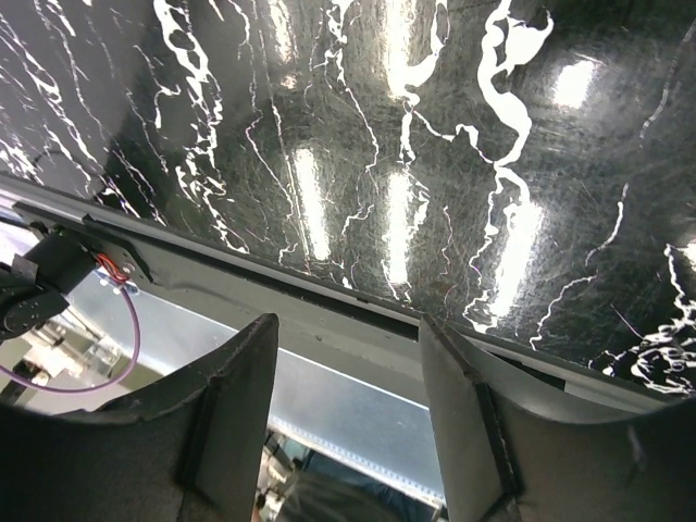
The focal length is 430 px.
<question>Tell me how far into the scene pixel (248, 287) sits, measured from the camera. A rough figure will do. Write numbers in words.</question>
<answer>four hundred seventeen millimetres</answer>
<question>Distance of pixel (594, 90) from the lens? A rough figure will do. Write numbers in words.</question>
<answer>one hundred fifty-eight millimetres</answer>
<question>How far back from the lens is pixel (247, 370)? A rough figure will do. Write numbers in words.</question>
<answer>one hundred five millimetres</answer>
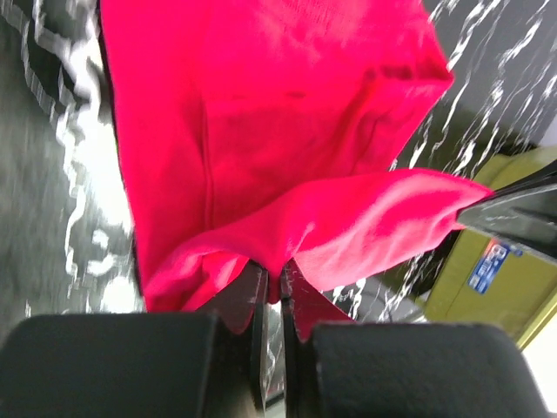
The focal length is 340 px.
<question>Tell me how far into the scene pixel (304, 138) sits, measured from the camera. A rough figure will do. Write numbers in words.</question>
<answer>two hundred forty-three millimetres</answer>
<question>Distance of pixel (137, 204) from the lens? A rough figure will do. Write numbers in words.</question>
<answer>two hundred one millimetres</answer>
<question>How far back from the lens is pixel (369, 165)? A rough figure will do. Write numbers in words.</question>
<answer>two hundred eighty-seven millimetres</answer>
